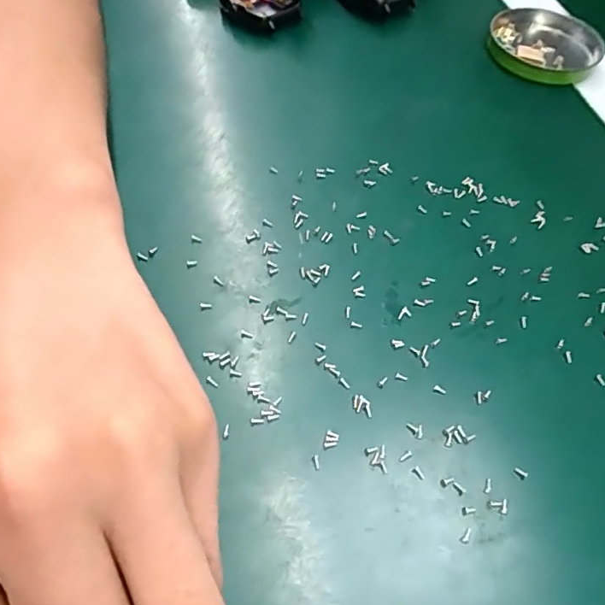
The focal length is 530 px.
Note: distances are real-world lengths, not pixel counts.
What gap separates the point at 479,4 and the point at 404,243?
8.88 inches

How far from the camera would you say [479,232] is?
23.4 centimetres

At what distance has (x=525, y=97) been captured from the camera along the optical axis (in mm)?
294

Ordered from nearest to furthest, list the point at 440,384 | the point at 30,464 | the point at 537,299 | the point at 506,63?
1. the point at 30,464
2. the point at 440,384
3. the point at 537,299
4. the point at 506,63

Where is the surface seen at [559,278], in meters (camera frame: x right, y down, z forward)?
(0.109, -0.010, 0.222)

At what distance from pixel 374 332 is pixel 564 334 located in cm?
7.5

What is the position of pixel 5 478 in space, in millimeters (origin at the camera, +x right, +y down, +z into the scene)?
(-48, 28, 86)

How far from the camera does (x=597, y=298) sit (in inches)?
8.52

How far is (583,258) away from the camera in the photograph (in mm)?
229

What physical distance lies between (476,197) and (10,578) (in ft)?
0.740

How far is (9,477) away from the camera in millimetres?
86

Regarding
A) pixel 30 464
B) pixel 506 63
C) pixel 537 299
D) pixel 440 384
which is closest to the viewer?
pixel 30 464

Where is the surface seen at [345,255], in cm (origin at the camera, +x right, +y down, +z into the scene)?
(1.8, -2.0, 22.2)

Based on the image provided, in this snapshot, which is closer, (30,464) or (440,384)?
(30,464)

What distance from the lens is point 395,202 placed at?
0.789 ft

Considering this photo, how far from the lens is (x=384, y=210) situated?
0.775 feet

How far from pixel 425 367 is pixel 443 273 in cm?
4.5

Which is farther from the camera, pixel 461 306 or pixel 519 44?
pixel 519 44

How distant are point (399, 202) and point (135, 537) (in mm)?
182

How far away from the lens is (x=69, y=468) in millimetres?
93

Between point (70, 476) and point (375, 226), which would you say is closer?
point (70, 476)

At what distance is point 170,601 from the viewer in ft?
0.333

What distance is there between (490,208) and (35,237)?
0.629ft
